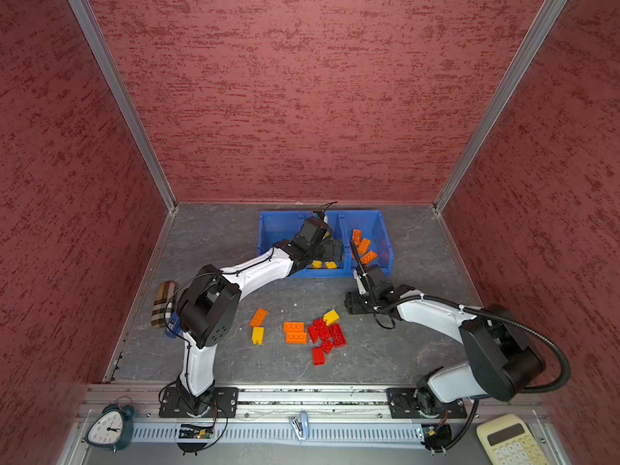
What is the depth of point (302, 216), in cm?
105.0
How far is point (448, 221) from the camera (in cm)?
123.8
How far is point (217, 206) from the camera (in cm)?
123.6
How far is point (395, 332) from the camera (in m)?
0.892
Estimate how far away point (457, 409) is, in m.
0.750
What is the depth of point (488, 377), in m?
0.461
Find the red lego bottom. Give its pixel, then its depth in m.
(318, 357), 0.825 m
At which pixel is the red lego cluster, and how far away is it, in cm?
(331, 335), 86.3 cm
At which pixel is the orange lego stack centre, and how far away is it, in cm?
(295, 332), 87.9 cm
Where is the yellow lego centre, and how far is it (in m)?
(331, 317), 0.891 m
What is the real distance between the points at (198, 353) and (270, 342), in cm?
35.5
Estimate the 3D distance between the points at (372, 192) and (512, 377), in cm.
87.8
